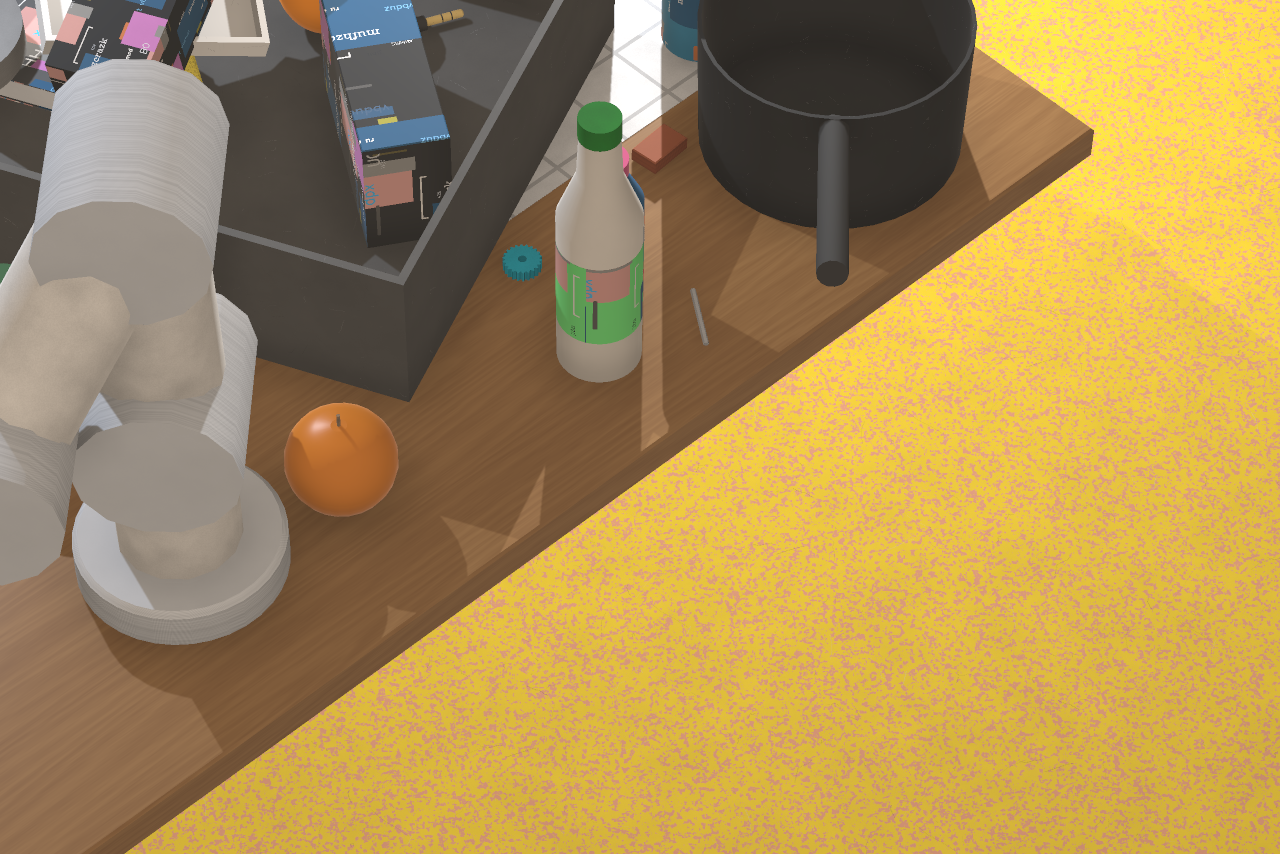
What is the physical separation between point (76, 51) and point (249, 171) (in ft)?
0.574

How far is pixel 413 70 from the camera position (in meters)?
2.894

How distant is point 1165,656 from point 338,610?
1108mm

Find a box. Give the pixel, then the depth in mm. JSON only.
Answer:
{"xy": [385, 115], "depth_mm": 2865}

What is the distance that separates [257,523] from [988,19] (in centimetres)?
160.1

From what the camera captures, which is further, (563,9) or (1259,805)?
(1259,805)

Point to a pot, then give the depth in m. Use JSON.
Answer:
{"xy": [833, 79], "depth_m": 3.033}

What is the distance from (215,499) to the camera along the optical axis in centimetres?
258.9

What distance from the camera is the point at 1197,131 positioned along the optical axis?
4016 millimetres

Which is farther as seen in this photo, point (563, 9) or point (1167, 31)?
point (1167, 31)

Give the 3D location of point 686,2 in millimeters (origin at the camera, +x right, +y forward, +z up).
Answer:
(34, 2997, 312)

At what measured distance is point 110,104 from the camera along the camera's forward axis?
7.984 feet

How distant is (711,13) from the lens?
2.961 metres

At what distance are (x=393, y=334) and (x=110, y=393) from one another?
28.2 cm

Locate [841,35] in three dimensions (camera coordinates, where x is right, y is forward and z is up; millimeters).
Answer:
(151, 3055, 293)

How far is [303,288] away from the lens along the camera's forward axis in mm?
2778

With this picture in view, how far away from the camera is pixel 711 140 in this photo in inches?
116.09

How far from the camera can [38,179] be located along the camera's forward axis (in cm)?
279.7

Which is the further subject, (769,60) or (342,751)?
(342,751)
